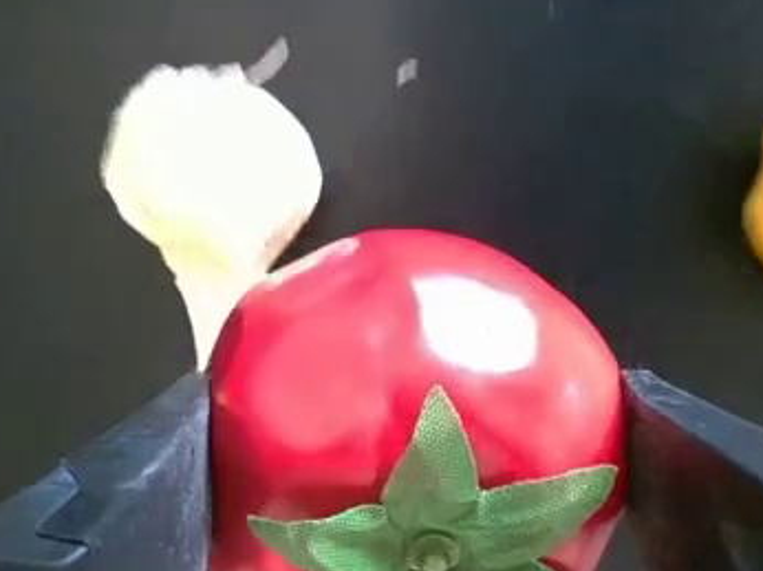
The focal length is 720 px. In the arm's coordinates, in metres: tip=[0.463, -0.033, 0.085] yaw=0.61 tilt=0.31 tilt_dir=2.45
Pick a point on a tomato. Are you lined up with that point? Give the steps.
Tomato: at (409, 316)
Going straight down, the gripper lands at: (435, 406)
Gap right in the picture ≈ -0.003 m
Gap up in the picture ≈ 0.014 m
Picture right, in the arm's axes = (cos(yaw), sin(yaw)) = (cos(0.61), sin(0.61)) = (0.820, 0.573)
Picture up, in the arm's axes = (-sin(yaw), cos(yaw)) = (-0.573, 0.820)
Move = gap right × picture right + gap up × picture up = -0.003 × (0.820, 0.573) + 0.014 × (-0.573, 0.820) = (-0.010, 0.010) m
Goal = tip + move = (0.463, -0.033) + (-0.010, 0.010) = (0.453, -0.023) m
Length of the move = √((-0.010)² + 0.010²) = 0.014 m
Lined up (within 0.02 m)? 0.014 < 0.02, so yes
